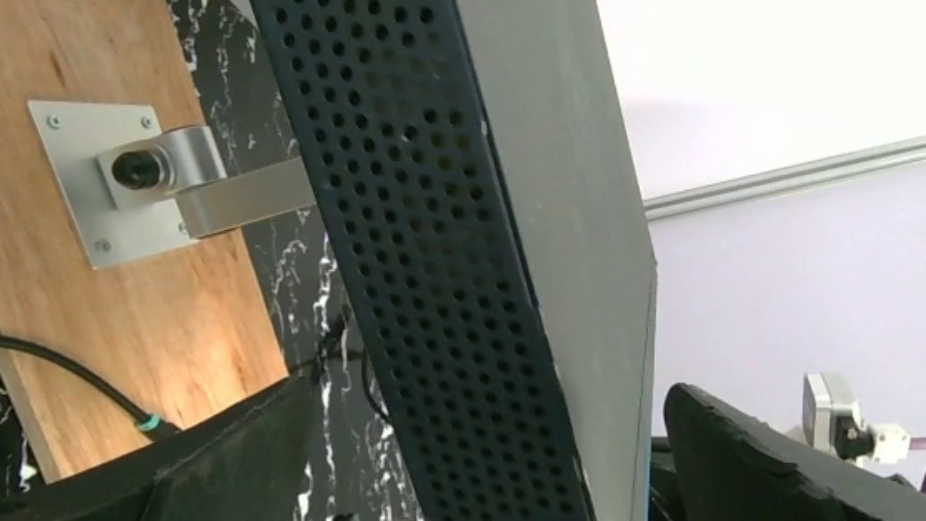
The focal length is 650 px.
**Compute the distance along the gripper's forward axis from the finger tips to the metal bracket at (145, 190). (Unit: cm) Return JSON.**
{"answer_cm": 23.1}

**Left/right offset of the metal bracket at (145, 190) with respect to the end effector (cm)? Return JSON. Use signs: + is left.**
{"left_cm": 21.5}

